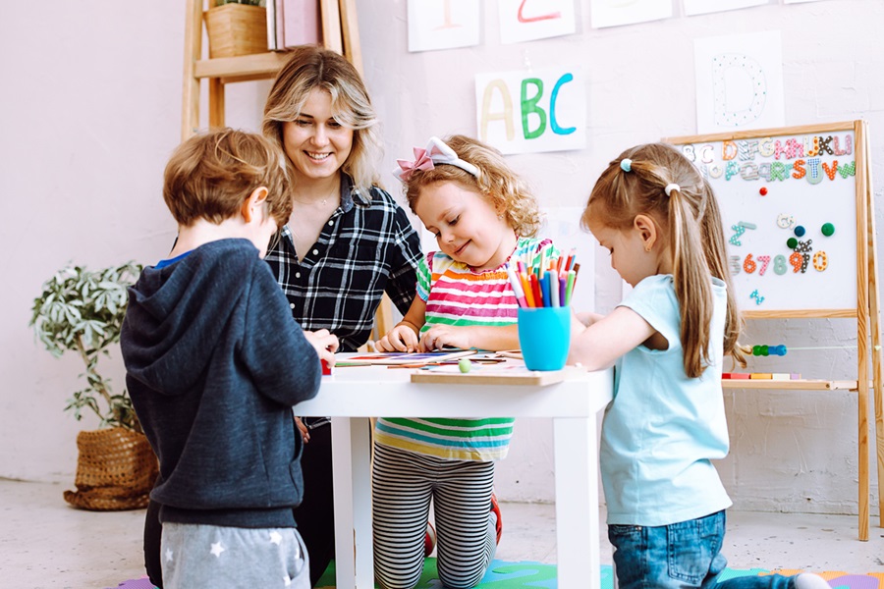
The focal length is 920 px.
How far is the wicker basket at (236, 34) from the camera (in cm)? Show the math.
Edge pixels: (206, 30), (266, 30)
Actual span across the view ≈ 17.1 cm
Span in pixels = 266 - 206 = 60 px
Depth = focal length · actual span / span in pixels = 920 · 17.1 / 60 = 262.2 cm
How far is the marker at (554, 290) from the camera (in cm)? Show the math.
Edge pixels: (553, 269), (556, 307)
Actual span across the view ≈ 4.7 cm
Span in pixels = √((556 - 553)² + (307 - 269)²) = 38 px
Depth = focal length · actual span / span in pixels = 920 · 4.7 / 38 = 113.8 cm
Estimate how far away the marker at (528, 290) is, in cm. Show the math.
Edge pixels: (522, 272), (532, 308)
Actual span across the view ≈ 4.7 cm
Span in pixels = √((532 - 522)² + (308 - 272)²) = 37 px
Depth = focal length · actual span / span in pixels = 920 · 4.7 / 37 = 116.9 cm
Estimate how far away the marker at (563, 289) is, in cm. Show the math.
Edge pixels: (563, 275), (563, 306)
Actual span across the view ≈ 3.8 cm
Span in pixels = 306 - 275 = 31 px
Depth = focal length · actual span / span in pixels = 920 · 3.8 / 31 = 112.8 cm
